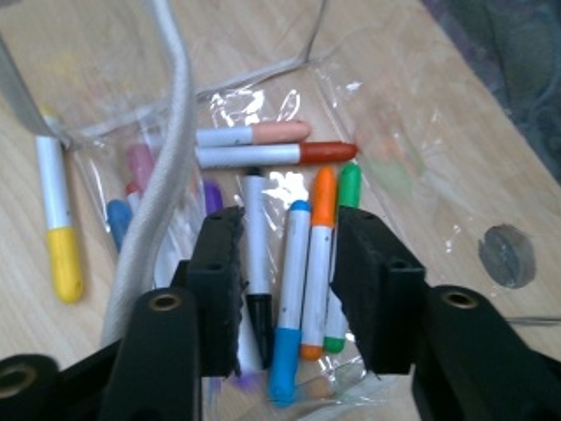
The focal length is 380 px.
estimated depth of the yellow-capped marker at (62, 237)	9.0 inches.
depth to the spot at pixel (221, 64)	12.0 inches.
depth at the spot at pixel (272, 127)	11.1 inches.
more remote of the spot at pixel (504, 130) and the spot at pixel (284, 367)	The spot at pixel (504, 130).
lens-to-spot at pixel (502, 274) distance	11.9 inches.
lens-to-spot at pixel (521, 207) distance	12.8 inches.
